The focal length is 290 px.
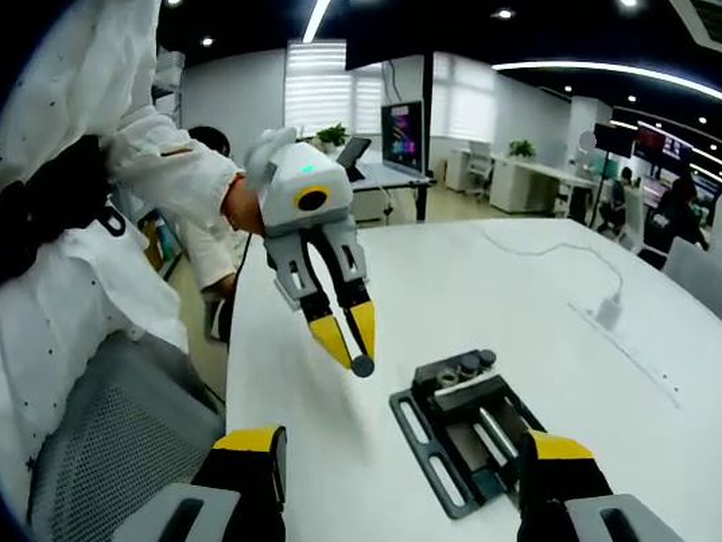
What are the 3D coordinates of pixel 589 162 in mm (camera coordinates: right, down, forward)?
(3075, -1622, 2823)

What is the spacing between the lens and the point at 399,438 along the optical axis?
241 mm

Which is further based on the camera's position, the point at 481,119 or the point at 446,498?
the point at 481,119

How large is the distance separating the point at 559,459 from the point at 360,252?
21.7 cm

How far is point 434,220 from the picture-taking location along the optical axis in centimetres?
312.8

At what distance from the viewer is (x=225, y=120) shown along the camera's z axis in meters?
3.540

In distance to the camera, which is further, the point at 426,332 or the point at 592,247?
the point at 592,247

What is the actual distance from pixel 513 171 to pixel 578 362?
3677mm

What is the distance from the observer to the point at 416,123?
2.490 feet

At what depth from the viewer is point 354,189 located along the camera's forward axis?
757mm

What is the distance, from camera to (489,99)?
4158 mm

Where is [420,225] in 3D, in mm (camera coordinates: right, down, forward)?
(162, -125, 766)

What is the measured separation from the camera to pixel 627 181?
256.1 centimetres

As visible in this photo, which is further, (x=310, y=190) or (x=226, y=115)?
(x=226, y=115)

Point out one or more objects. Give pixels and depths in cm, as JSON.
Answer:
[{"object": "vise", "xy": [424, 455], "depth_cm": 21.7}]

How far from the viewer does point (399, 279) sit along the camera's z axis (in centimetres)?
50.9

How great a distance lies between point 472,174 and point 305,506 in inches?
185.61

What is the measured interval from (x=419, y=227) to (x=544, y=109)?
6089 millimetres
